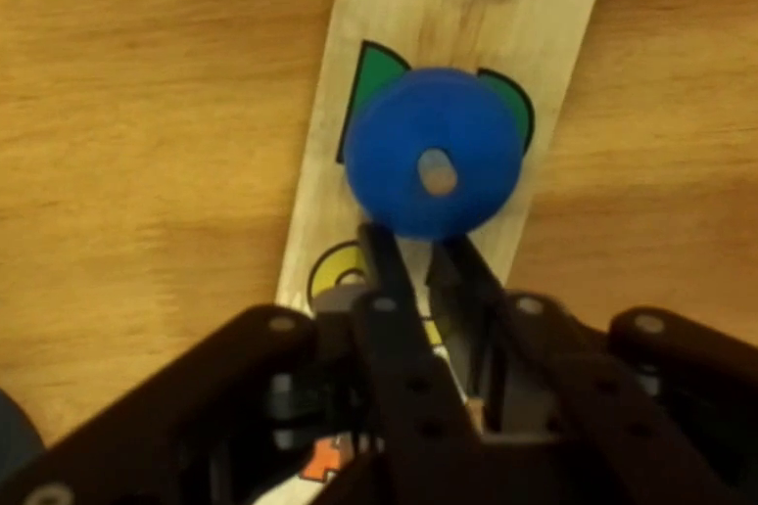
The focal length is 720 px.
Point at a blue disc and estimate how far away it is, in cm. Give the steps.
Pixel: (438, 110)
Edge pixels: (361, 206), (506, 105)
Size in the image = √((506 − 361)² + (206 − 105)²) = 177 px
True size ≈ 3.8 cm
Distance from the camera = focal length × true size ÷ size in the image = 720 × 3.8 ÷ 177 = 15.5 cm
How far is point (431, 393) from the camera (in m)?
0.095
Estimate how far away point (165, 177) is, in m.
0.189
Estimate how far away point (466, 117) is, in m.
0.155
